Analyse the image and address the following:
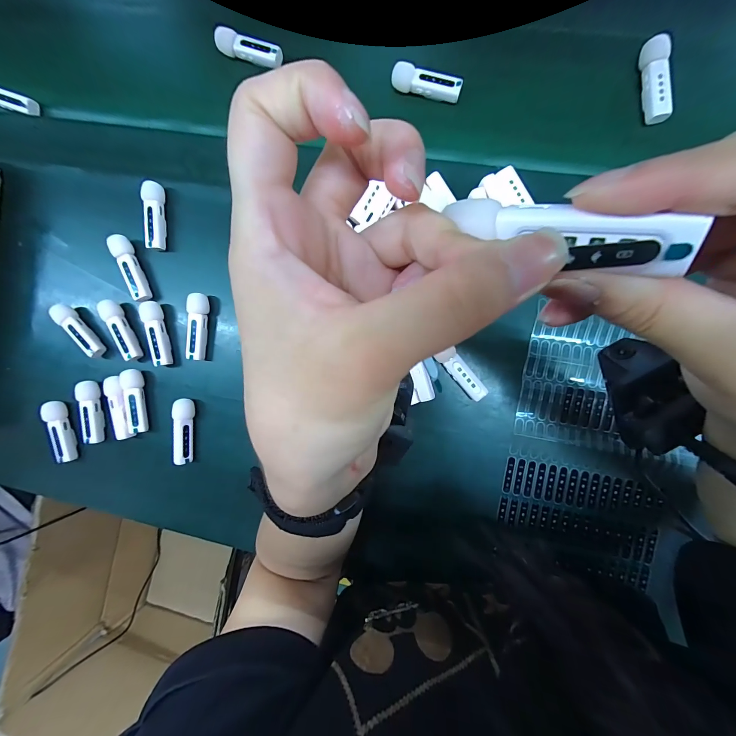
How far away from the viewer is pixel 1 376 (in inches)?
13.64

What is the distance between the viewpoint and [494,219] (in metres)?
0.09

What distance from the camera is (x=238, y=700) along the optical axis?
0.16m

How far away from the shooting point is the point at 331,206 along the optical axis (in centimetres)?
10.0

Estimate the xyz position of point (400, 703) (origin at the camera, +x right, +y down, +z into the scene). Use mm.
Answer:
(16, 163, 151)

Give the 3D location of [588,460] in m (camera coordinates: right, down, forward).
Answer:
(0.195, 0.081, 0.273)

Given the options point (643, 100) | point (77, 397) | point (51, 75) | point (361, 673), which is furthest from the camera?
point (51, 75)

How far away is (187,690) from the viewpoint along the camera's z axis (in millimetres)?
168

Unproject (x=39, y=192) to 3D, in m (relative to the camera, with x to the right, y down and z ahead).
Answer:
(-0.352, -0.188, 0.333)

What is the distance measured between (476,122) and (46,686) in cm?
99.0

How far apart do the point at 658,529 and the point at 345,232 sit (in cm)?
35.7

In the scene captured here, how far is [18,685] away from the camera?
468mm

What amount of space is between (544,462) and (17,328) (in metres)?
0.56

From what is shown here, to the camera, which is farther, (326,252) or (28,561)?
(28,561)

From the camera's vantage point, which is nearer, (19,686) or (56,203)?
(56,203)

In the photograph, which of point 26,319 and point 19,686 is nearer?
point 26,319

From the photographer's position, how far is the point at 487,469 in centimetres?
28.7

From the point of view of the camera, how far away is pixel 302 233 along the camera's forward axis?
0.273 ft

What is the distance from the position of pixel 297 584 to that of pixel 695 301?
25.3 cm

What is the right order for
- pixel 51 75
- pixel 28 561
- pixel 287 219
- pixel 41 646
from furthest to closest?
pixel 51 75
pixel 41 646
pixel 28 561
pixel 287 219

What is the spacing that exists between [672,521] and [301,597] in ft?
1.01

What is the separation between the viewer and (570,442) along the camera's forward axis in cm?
27.3

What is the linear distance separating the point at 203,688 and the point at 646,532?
34.8cm
